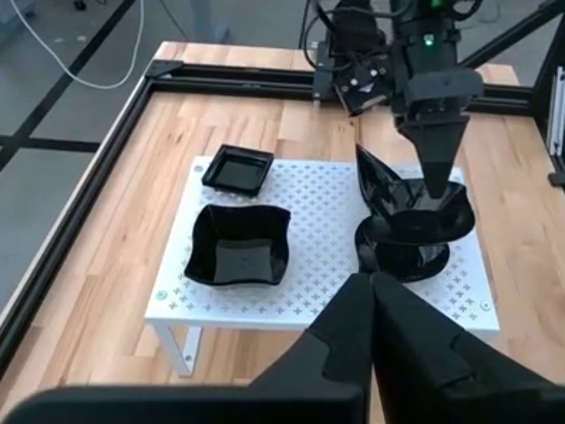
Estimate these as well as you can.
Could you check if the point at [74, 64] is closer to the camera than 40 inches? no
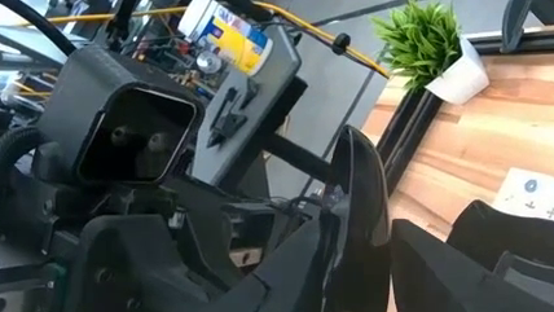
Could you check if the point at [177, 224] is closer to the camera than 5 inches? no
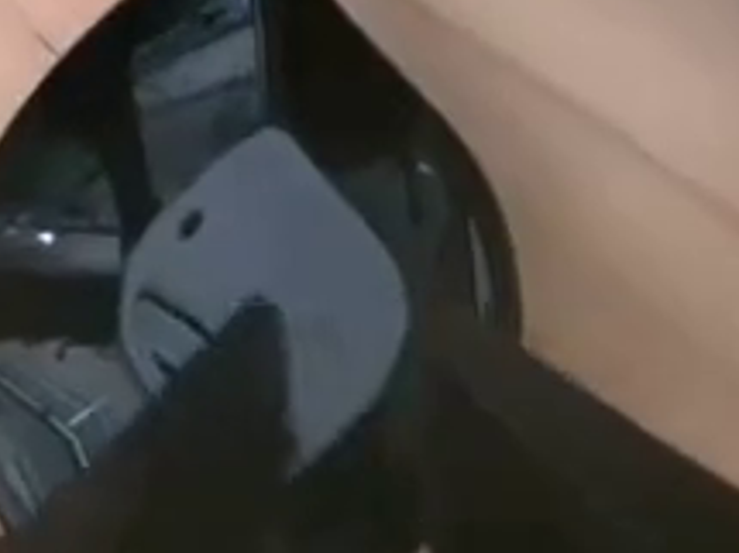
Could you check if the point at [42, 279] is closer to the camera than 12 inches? yes
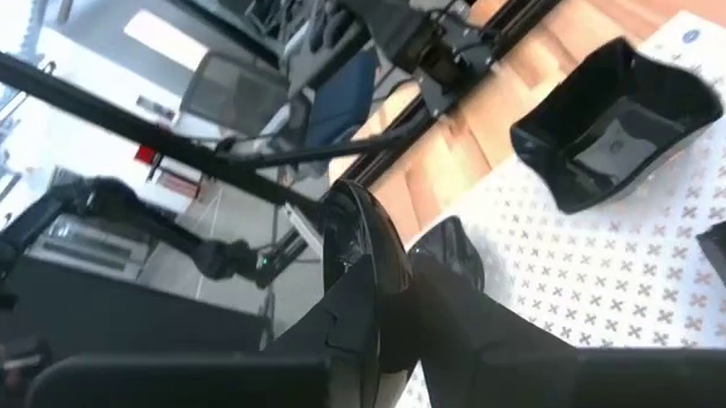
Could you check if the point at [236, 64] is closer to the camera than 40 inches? no
